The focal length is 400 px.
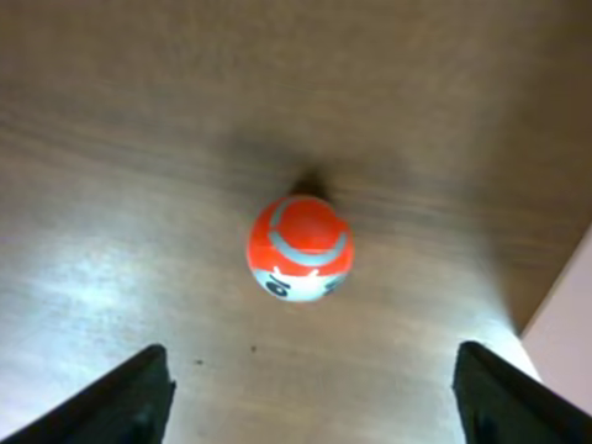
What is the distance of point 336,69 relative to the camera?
0.220m

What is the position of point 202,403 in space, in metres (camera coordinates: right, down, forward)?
(-0.076, 0.149, 0.331)

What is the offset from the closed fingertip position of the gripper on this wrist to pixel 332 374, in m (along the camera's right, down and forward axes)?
(0.023, 0.080, 0.203)

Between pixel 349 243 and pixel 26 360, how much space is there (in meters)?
0.302

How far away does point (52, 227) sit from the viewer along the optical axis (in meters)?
0.288

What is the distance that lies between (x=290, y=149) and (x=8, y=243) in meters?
0.222

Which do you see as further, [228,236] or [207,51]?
[228,236]

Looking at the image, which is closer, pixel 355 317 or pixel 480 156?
pixel 480 156

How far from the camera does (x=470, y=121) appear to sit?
0.218 metres

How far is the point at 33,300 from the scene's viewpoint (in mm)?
316

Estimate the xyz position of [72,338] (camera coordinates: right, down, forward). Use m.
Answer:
(-0.177, 0.093, 0.325)

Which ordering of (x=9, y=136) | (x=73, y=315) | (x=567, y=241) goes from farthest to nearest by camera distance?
(x=73, y=315)
(x=9, y=136)
(x=567, y=241)

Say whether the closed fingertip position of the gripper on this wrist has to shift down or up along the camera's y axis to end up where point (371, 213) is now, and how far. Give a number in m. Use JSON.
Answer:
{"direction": "up", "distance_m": 0.039}

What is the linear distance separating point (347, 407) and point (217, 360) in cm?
10.7

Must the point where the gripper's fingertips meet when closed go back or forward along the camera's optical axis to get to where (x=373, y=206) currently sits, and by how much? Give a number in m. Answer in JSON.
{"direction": "forward", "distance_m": 0.150}

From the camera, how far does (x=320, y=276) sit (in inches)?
8.12

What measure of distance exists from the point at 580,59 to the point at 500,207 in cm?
8.7

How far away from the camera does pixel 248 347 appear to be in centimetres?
30.1

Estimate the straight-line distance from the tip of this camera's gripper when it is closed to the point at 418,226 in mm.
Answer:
170

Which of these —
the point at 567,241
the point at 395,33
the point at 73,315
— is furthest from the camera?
the point at 73,315

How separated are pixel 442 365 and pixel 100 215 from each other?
0.853 ft

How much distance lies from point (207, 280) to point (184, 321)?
0.138 ft

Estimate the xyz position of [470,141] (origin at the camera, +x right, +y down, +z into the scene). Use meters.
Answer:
(0.099, -0.046, 0.222)

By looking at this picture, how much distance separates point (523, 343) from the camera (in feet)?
0.852

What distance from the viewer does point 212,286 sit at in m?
0.285

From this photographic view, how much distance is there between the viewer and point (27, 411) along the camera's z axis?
0.369m

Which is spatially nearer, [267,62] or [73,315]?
[267,62]
